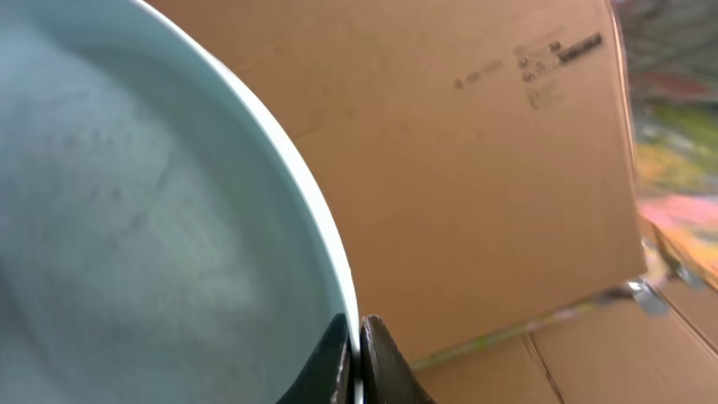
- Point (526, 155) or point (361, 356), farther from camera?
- point (526, 155)
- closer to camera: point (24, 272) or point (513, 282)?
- point (24, 272)
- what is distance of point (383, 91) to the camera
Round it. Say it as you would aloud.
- twenty-two inches
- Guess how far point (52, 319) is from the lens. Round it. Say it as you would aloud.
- five inches
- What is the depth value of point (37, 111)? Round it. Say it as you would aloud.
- five inches
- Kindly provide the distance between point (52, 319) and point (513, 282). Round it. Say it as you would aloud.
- thirty-three inches
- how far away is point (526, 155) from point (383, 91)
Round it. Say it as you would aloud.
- eleven inches
